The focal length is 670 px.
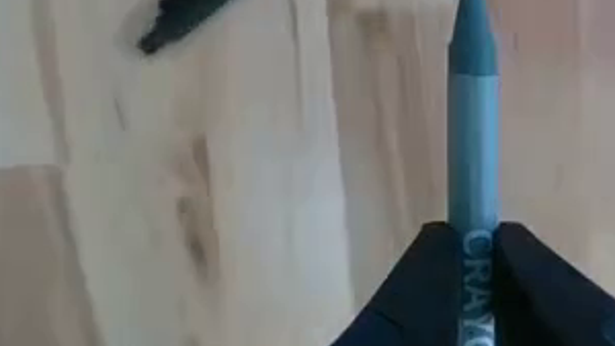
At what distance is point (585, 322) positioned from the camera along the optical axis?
69 millimetres

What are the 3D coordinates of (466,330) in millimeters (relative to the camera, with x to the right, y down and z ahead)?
(23, 23, 95)

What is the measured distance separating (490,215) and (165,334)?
17.6 centimetres

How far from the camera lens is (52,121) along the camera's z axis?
9.32 inches

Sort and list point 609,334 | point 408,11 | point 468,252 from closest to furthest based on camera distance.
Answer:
1. point 609,334
2. point 468,252
3. point 408,11

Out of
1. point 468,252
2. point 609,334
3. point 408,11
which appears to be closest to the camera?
point 609,334

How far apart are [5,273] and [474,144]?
199 millimetres

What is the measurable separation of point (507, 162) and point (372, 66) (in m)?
0.060

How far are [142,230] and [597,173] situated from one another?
164 millimetres

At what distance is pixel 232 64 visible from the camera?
0.231 m

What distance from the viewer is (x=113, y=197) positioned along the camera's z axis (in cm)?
24.1

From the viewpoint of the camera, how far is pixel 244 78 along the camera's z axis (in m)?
0.231

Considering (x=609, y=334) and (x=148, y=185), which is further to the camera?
(x=148, y=185)

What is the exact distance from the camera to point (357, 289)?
0.244 m

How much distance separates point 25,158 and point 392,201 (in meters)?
0.124

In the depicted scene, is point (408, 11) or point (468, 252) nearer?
point (468, 252)

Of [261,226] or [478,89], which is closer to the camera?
[478,89]

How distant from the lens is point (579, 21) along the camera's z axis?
223 millimetres

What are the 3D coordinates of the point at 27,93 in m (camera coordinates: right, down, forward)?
(-0.090, -0.027, 0.235)

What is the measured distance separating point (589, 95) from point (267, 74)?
11.5cm

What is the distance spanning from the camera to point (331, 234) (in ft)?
0.789

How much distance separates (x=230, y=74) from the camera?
0.231 meters

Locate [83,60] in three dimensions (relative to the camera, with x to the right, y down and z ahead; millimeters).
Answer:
(-73, -38, 232)
